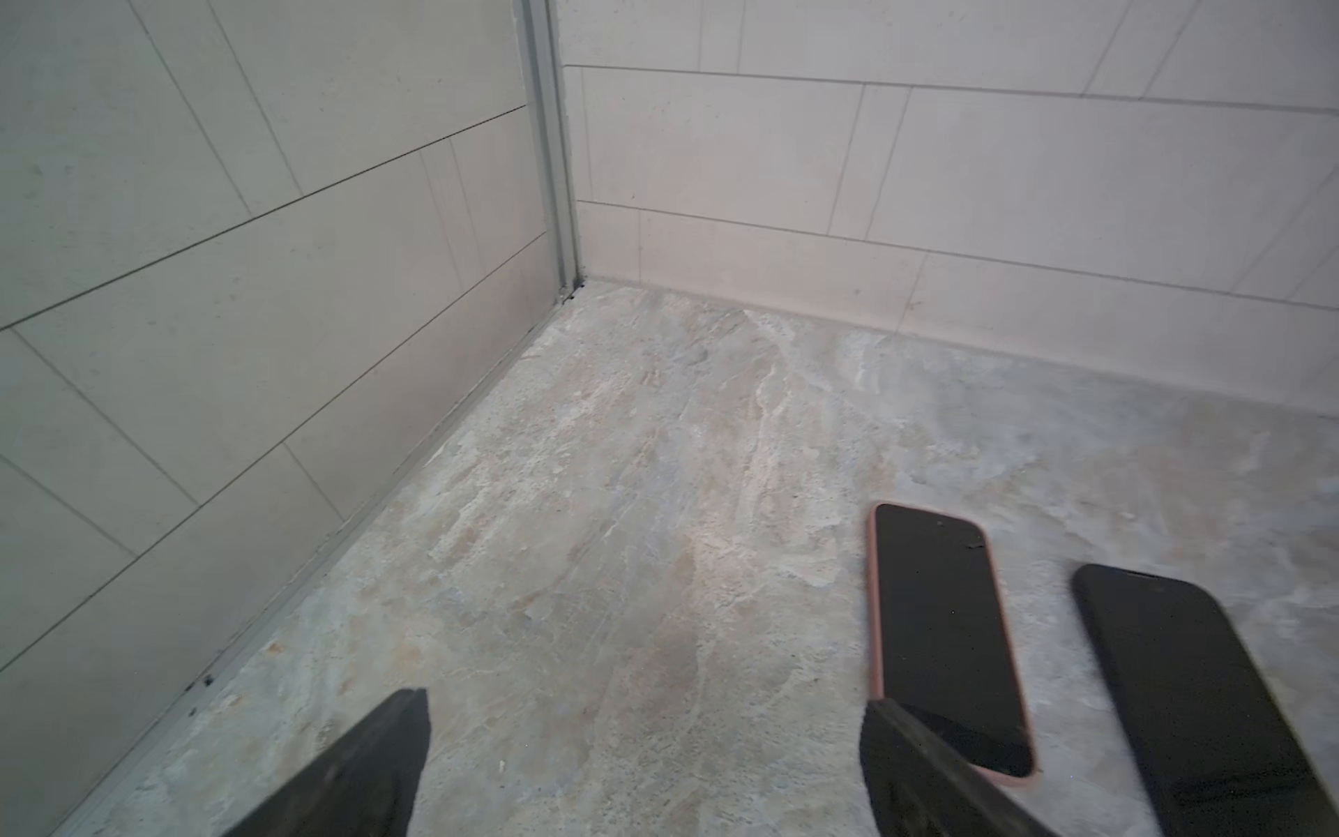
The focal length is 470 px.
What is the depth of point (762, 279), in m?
0.538
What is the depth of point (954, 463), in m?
0.367
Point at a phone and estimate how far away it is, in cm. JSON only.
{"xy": [941, 667], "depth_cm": 25.5}
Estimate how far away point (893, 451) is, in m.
0.377
